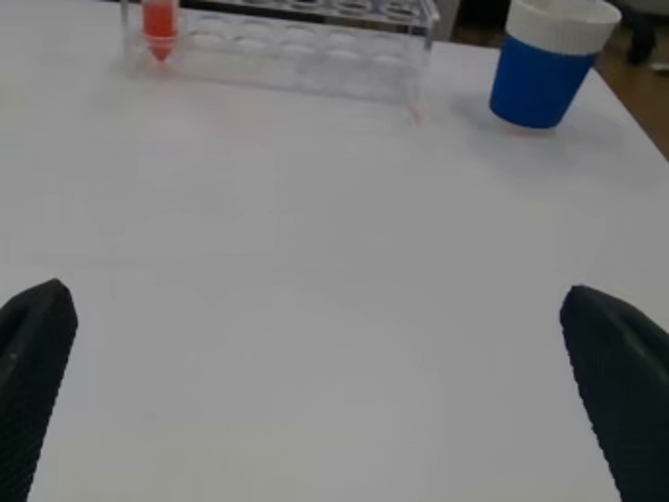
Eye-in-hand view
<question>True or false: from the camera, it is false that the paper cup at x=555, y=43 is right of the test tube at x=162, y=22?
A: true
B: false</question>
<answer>B: false</answer>
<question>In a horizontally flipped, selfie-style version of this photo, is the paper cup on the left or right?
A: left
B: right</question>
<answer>A: left</answer>
